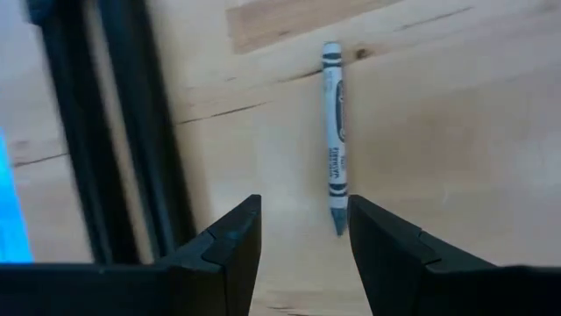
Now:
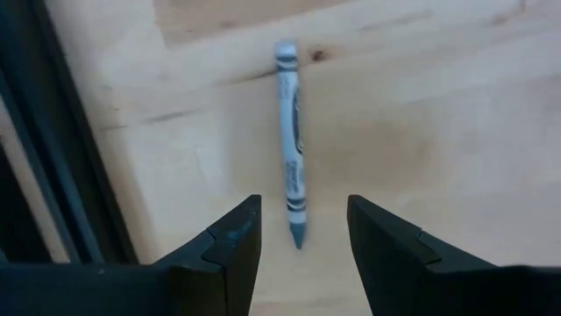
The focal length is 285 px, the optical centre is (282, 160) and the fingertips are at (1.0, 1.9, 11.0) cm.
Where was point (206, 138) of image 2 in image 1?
[261, 128]
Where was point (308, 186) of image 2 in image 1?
[351, 172]
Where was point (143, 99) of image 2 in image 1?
[213, 97]
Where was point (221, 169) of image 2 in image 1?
[273, 157]
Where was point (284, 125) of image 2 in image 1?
[328, 115]
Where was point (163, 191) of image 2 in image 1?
[223, 176]
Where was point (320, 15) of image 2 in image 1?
[364, 18]
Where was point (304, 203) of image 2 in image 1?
[346, 188]
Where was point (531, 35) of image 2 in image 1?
out of view
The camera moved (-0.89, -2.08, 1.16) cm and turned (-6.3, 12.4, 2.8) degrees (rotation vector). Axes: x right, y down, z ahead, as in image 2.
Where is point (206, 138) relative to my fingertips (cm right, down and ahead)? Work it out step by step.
In image 1: (261, 128)
Lens distortion: small
Corrected for the turn = (261, 128) rotated by (6.3, -12.4, -2.8) degrees = (193, 96)
Disparity in y = 96 - 138 = -42 px
Pixels from centre = 96 - 160 = -64 px
Depth = (focal length · move down - pixels from centre · move ahead) / disparity = (285 · (-2.08) - (-64) · 1.16) / (-42) = (-592.8 - (-74.24)) / (-42) = -518.56 / (-42) = 12.3 cm
Right of the camera = (x - centre x) · depth / focal length = (206 - 282) · 12.3 / 285 = -3.3 cm
Down from the camera = (y - centre y) · depth / focal length = (138 - 160) · 12.3 / 285 = -0.9 cm
From the fingertips = (right, down, depth) - fingertips = (-3.3, -0.9, 12.3) - (1.0, 1.9, 11.0) = (-4.3, -2.8, 1.3) cm
Is that point where the fingertips would close? no
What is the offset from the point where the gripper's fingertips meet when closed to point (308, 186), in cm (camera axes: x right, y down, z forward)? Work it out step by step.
In image 1: (351, 172)
Lens distortion: small
Corrected for the turn = (351, 172) rotated by (6.3, -12.4, -2.8) degrees = (288, 139)
Disparity in y = 139 - 186 = -47 px
Pixels from centre = 139 - 160 = -21 px
Depth = (focal length · move down - pixels from centre · move ahead) / disparity = (285 · (-2.08) - (-21) · 1.16) / (-47) = (-592.8 - (-24.36)) / (-47) = -568.44 / (-47) = 12.1 cm
Right of the camera = (x - centre x) · depth / focal length = (308 - 282) · 12.1 / 285 = 1.1 cm
Down from the camera = (y - centre y) · depth / focal length = (186 - 160) · 12.1 / 285 = 1.1 cm
From the fingertips = (right, down, depth) - fingertips = (1.1, 1.1, 12.1) - (1.0, 1.9, 11.0) = (0.1, -0.8, 1.1) cm
Is that point where the fingertips would close? maybe
